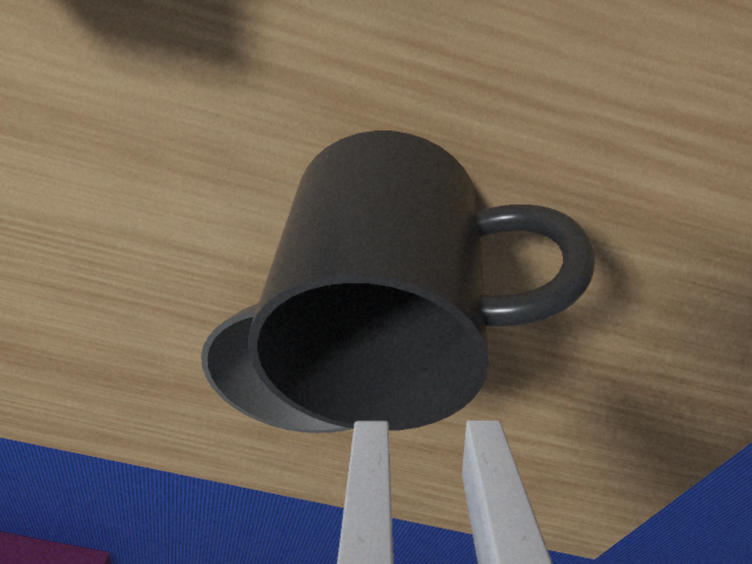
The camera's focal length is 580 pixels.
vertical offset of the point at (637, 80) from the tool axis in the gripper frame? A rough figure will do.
0.06 m up

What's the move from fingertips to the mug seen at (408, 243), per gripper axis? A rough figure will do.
0.00 m left; 0.02 m up; 0.06 m forward

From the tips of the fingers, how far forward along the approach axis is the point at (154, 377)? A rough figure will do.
0.18 m

